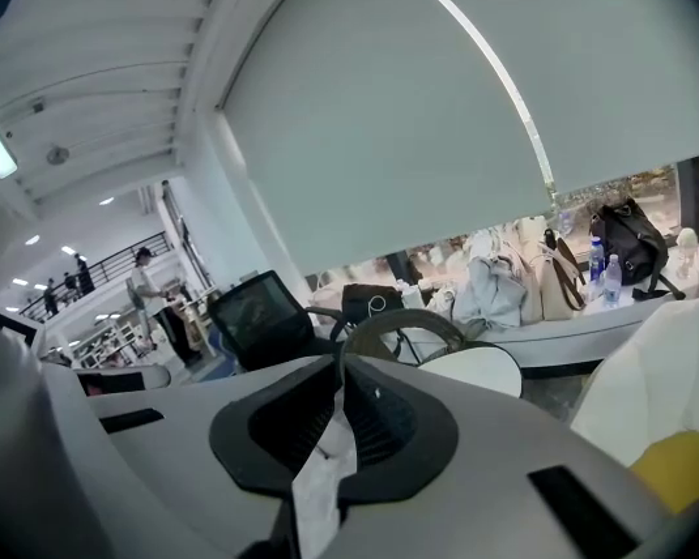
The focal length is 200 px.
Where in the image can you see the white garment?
(318, 478)

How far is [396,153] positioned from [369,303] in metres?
0.72

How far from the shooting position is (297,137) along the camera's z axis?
3.289 ft

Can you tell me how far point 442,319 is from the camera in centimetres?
75.8

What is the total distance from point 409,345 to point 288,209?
121.0 cm

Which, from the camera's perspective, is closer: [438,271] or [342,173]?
[342,173]

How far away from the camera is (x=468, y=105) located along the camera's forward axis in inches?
20.00

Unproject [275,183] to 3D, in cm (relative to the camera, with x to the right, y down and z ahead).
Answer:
(-55.2, -70.7, 130.5)

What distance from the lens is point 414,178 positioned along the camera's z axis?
0.78 meters

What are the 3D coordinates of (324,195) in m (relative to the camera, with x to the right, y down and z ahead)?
(-0.147, -0.502, 1.108)

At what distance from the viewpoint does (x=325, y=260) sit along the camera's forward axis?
4.519 ft

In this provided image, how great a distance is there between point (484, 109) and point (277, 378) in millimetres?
933

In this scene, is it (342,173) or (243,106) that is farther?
(243,106)

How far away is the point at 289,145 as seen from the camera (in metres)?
1.06

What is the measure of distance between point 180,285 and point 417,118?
578.2cm

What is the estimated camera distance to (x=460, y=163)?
64.8 centimetres

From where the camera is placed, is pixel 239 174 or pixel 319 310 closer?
pixel 319 310

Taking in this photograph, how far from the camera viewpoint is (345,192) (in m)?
1.02
